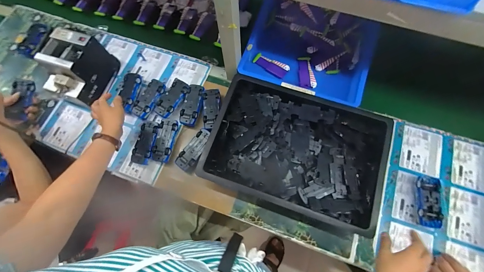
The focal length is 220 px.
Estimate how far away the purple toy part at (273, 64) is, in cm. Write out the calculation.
Opposite edges: (254, 56), (287, 73)
Physical size ≈ 12.3 cm
Size in pixels = √((287 - 254)² + (73 - 56)²) = 37 px
Depth = focal length · physical size / size in pixels = 220 · 12.3 / 37 = 73.1 cm
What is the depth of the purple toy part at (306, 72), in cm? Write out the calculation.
Opposite edges: (304, 57), (308, 88)
Physical size ≈ 10.6 cm
Size in pixels = √((308 - 304)² + (88 - 57)²) = 31 px
Depth = focal length · physical size / size in pixels = 220 · 10.6 / 31 = 75.2 cm
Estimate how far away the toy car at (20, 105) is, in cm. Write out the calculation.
Opposite edges: (26, 79), (14, 121)
Physical size ≈ 13.3 cm
Size in pixels = √((26 - 14)² + (121 - 79)²) = 44 px
Depth = focal length · physical size / size in pixels = 220 · 13.3 / 44 = 66.5 cm
